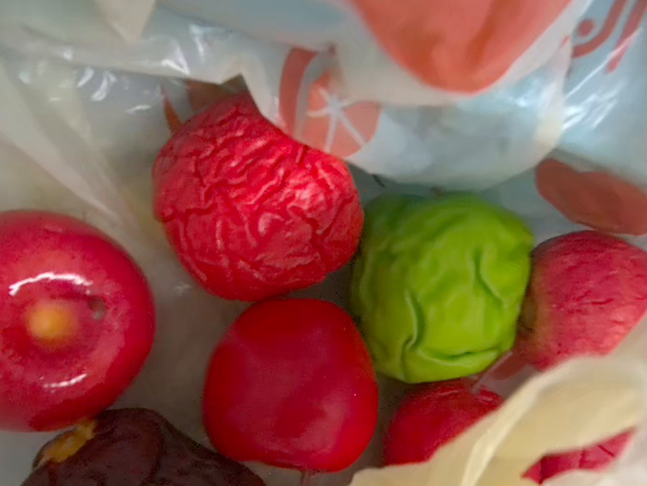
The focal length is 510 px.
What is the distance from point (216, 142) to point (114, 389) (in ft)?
0.26

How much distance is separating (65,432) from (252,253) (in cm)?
7.9

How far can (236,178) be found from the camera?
156 mm

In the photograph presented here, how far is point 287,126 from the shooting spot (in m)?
0.15

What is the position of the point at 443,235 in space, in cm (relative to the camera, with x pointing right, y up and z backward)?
(3.9, 0.1, -16.6)

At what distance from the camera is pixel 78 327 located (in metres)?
0.15

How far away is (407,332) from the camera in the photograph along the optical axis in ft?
0.54

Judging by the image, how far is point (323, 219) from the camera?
0.16 m

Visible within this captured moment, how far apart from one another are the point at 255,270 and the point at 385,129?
0.06 meters

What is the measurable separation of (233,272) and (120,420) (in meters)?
0.06

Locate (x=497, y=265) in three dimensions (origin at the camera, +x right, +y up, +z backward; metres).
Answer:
(0.057, -0.008, -0.167)

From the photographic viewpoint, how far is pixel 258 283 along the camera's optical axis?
0.16 meters

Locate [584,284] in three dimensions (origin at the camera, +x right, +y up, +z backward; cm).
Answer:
(8.8, -1.4, -16.9)

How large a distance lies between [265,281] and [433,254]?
5.5 cm

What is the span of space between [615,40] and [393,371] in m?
0.11

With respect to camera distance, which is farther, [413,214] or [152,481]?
[413,214]

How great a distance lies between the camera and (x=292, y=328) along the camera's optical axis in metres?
0.16

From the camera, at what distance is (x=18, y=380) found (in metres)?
0.15

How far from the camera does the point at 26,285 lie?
0.484 ft
